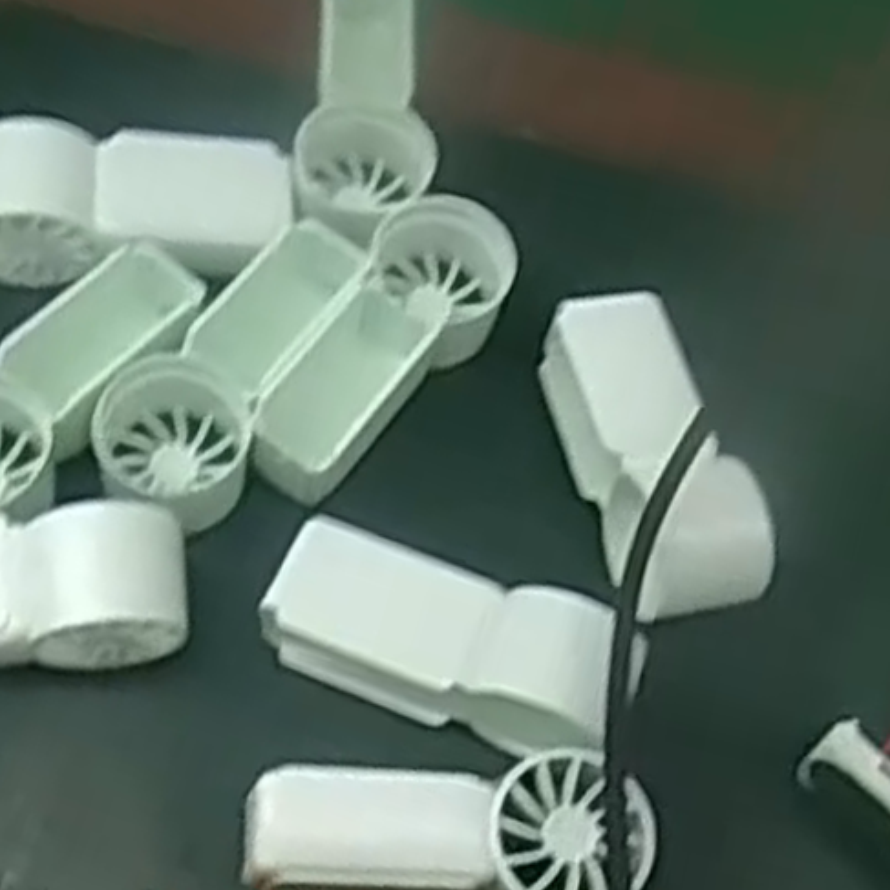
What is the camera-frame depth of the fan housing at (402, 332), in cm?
40.5
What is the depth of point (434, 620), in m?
0.355
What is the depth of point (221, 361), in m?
0.384
